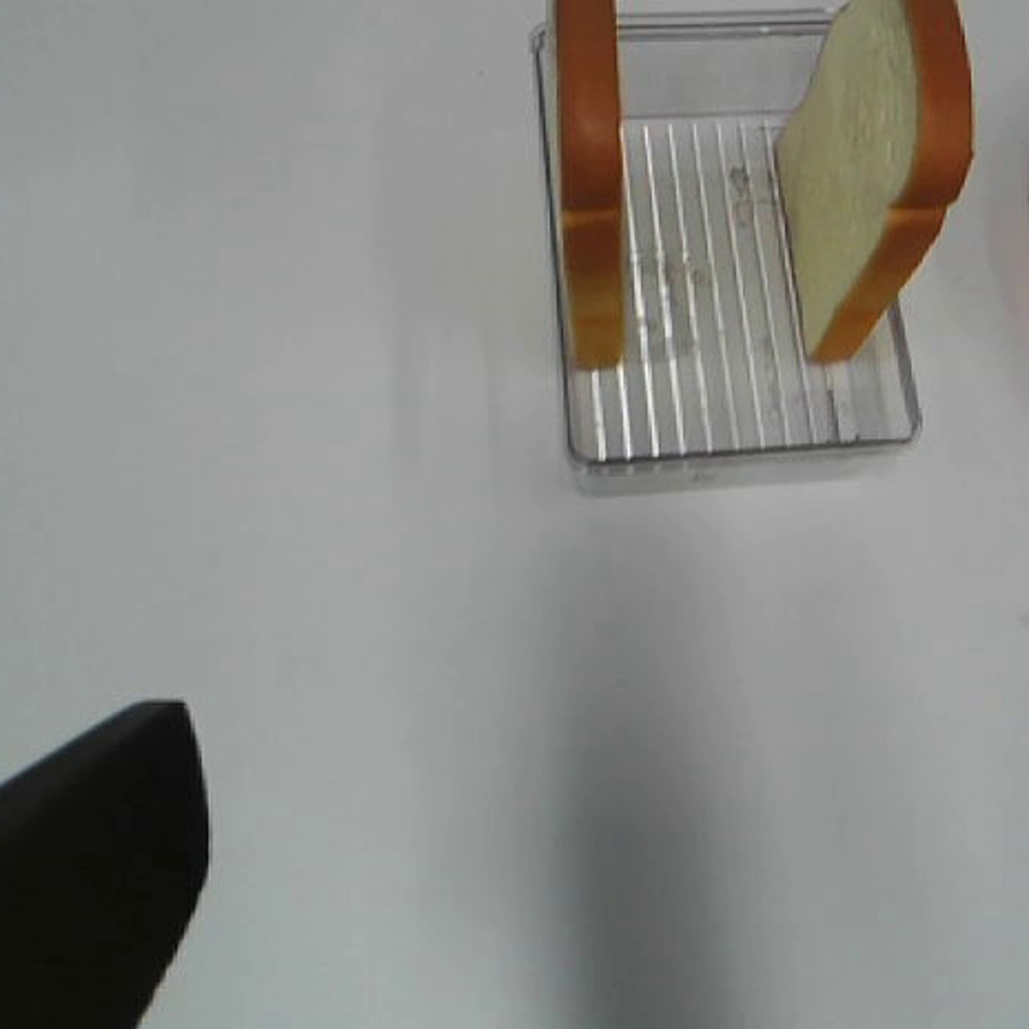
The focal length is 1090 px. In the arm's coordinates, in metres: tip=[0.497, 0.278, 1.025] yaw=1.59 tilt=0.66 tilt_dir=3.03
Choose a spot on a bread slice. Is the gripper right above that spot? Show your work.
Bread slice: pixel (595, 45)
Where the gripper would land: (542, 794)
Offset right in the image ≈ 0.004 m
Offset up in the image ≈ 0.221 m
Image right, in the arm's axes = (cos(yaw), sin(yaw)) = (cos(1.59), sin(1.59)) = (-0.019, 1.000)
Image up, in the arm's axes = (-sin(yaw), cos(yaw)) = (-1.000, -0.019)
Move = offset right * image right + offset up * image up = 0.004 * (-0.019, 1.000) + 0.221 * (-1.000, -0.019) = (-0.221, 0.000) m
Goal = tip + move = (0.497, 0.278) + (-0.221, 0.000) = (0.276, 0.278) m
Length of the move = sqrt((-0.221)^2 + 0.000^2) = 0.221 m
Lined up (within 0.02 m)? 0.221 >= 0.02, so no
